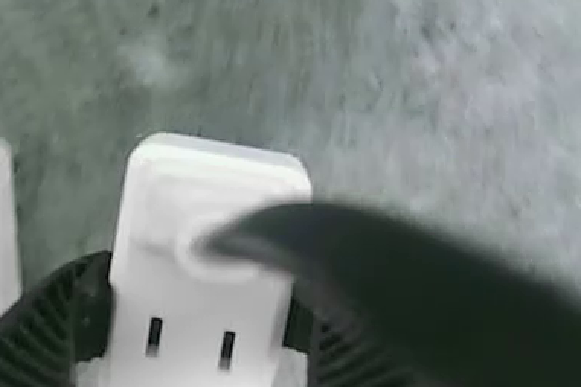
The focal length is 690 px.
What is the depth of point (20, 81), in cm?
15.5
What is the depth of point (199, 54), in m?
0.161
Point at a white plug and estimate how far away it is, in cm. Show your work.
Pixel: (189, 366)
Endpoints: (112, 286), (285, 318)
Size in the image = sqrt((285 - 112)**2 + (318 - 286)**2) = 176 px
Actual size ~ 3.1 cm
Depth = focal length * actual size / size in the image = 690 * 3.1 / 176 = 12.2 cm
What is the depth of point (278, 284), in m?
0.119
